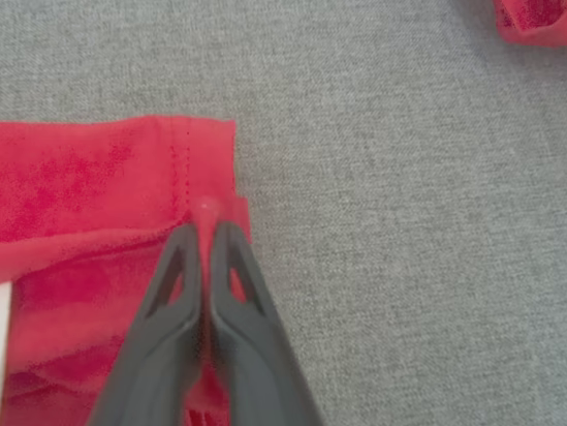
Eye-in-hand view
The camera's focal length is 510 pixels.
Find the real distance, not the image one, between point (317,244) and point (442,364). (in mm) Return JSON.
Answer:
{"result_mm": 47}
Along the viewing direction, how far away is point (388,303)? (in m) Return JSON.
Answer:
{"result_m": 0.145}
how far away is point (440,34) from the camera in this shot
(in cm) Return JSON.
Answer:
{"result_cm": 18.2}
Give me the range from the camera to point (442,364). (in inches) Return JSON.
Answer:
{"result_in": 5.6}
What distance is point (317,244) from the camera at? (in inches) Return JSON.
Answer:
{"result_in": 5.8}
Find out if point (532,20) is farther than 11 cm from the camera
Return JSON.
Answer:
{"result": true}
